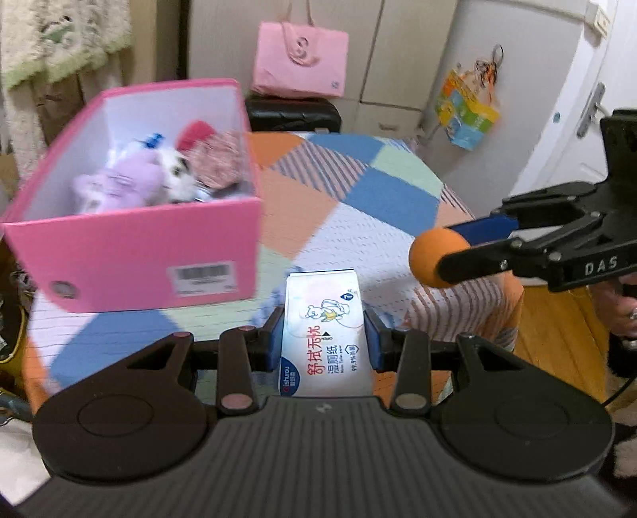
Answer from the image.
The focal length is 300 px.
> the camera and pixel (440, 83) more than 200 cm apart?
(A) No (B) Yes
A
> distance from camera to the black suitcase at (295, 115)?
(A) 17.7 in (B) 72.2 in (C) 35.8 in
C
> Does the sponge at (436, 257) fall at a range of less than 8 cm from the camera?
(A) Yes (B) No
B
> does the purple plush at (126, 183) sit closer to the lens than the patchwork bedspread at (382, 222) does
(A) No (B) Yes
B
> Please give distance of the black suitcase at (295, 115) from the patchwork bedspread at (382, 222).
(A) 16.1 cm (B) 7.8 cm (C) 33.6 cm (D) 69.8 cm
D
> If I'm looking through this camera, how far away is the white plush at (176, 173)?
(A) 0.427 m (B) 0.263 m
B
